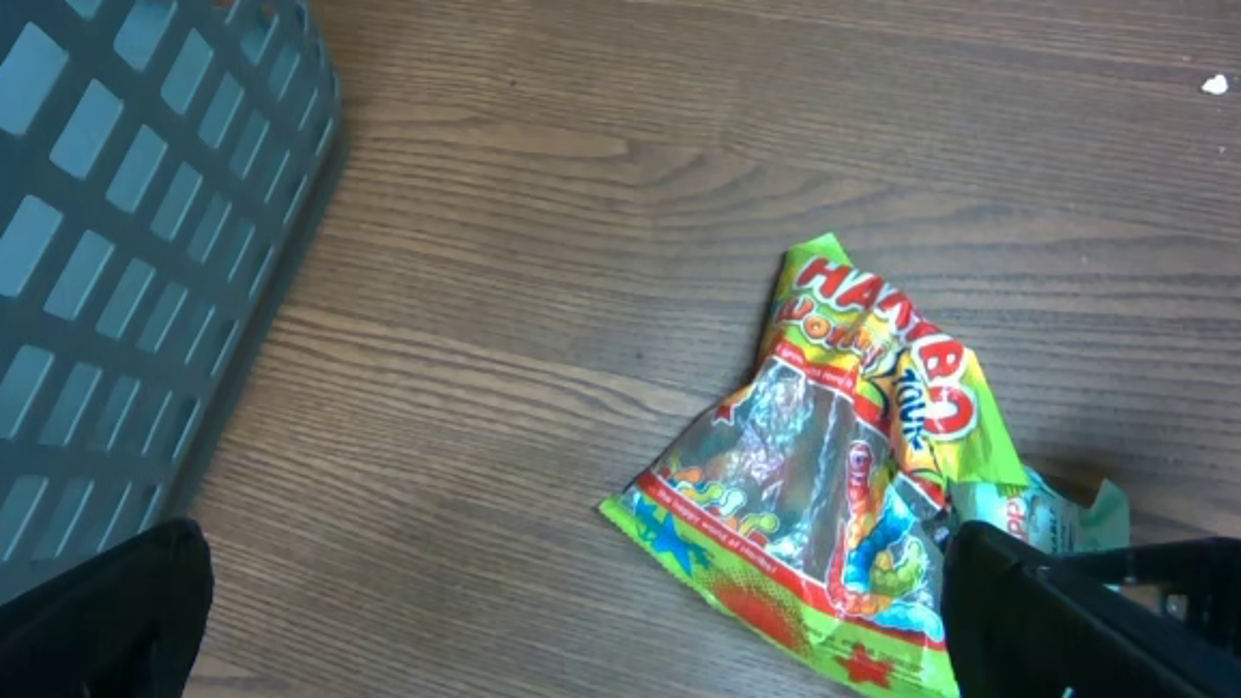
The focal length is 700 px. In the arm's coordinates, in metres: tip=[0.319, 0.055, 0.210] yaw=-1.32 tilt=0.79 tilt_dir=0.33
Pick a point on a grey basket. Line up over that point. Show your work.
Grey basket: pixel (108, 97)
Going straight down, the gripper lands at: (604, 558)
Gap right in the image ≈ -0.137 m
Gap up in the image ≈ 0.123 m
Image right, in the arm's axes = (cos(yaw), sin(yaw)) = (cos(-1.32), sin(-1.32)) = (0.248, -0.969)
Image up, in the arm's axes = (-sin(yaw), cos(yaw)) = (0.969, 0.248)
Move = gap right × image right + gap up × image up = -0.137 × (0.248, -0.969) + 0.123 × (0.969, 0.248) = (0.085, 0.163) m
New position = tip + move = (0.319, 0.055) + (0.085, 0.163) = (0.404, 0.218) m
Length of the move = √(0.085² + 0.163²) = 0.184 m
Already lined up (within 0.02 m)? 0.184 ≥ 0.02, so no
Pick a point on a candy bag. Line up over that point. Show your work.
Candy bag: pixel (786, 505)
Going straight down, the gripper lands at: (604, 558)
Gap right in the image ≈ 0.070 m
Gap up in the image ≈ 0.020 m
Image right, in the arm's axes = (cos(yaw), sin(yaw)) = (cos(-1.32), sin(-1.32)) = (0.248, -0.969)
Image up, in the arm's axes = (-sin(yaw), cos(yaw)) = (0.969, 0.248)
Move = gap right × image right + gap up × image up = 0.070 × (0.248, -0.969) + 0.020 × (0.969, 0.248) = (0.037, -0.063) m
New position = tip + move = (0.319, 0.055) + (0.037, -0.063) = (0.356, -0.008) m
Length of the move = √(0.037² + (-0.063)²) = 0.073 m
Already lined up (within 0.02 m)? 0.073 ≥ 0.02, so no
